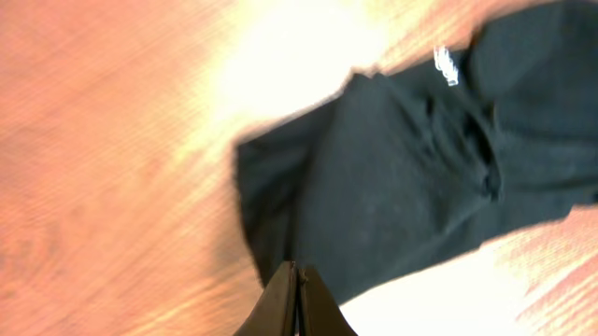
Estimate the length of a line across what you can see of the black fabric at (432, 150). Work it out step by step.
True size: about 17.7 cm
Opposite edges: (402, 71), (470, 249)
Apparent size = sqrt((470 - 402)^2 + (249 - 71)^2) = 191 px
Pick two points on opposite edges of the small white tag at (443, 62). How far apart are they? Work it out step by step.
True size: about 3.7 cm
Opposite edges: (436, 48), (455, 84)
Apparent size = sqrt((455 - 436)^2 + (84 - 48)^2) = 41 px
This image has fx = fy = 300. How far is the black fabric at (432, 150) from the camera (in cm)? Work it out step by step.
Depth = focal length * true size / apparent size = 300 * 17.7 / 191 = 27.8 cm
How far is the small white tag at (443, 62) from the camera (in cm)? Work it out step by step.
Depth = focal length * true size / apparent size = 300 * 3.7 / 41 = 27.1 cm
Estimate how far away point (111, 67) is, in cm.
27.0
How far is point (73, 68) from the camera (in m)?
0.270
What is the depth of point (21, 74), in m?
0.269
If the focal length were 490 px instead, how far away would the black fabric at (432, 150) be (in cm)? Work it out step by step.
Depth = focal length * true size / apparent size = 490 * 17.7 / 191 = 45.4 cm
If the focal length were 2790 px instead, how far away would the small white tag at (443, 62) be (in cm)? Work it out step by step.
Depth = focal length * true size / apparent size = 2790 * 3.7 / 41 = 251.8 cm
